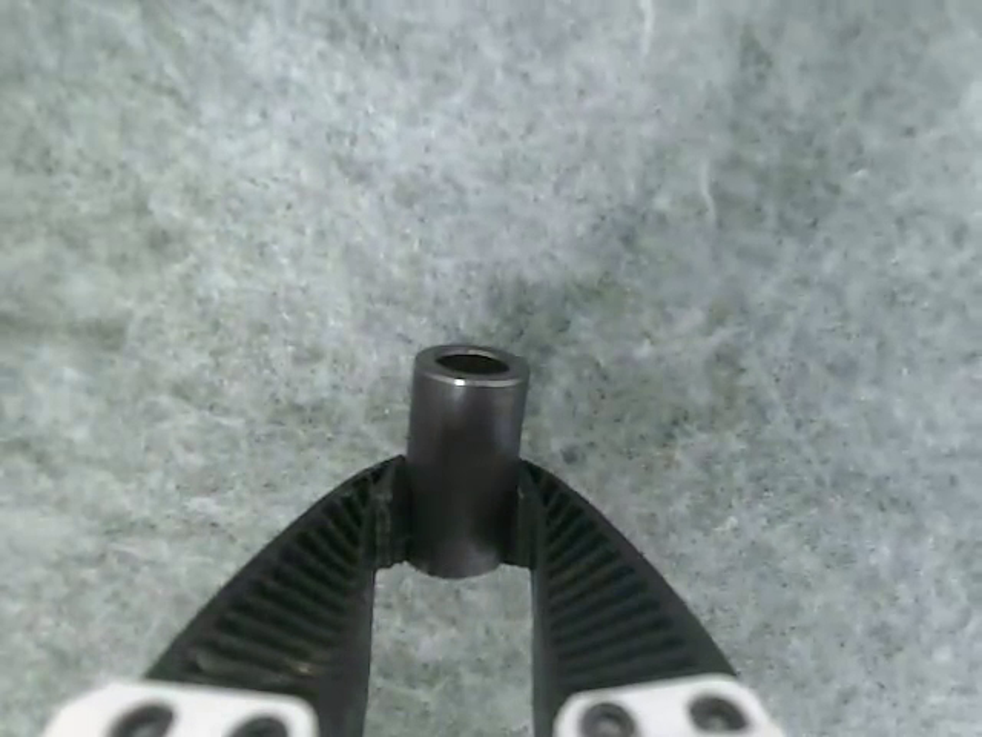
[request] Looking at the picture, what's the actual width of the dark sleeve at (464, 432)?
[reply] 2.0 centimetres
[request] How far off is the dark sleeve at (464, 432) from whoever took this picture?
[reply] 11.1 centimetres
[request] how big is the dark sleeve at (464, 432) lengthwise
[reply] 4.0 centimetres
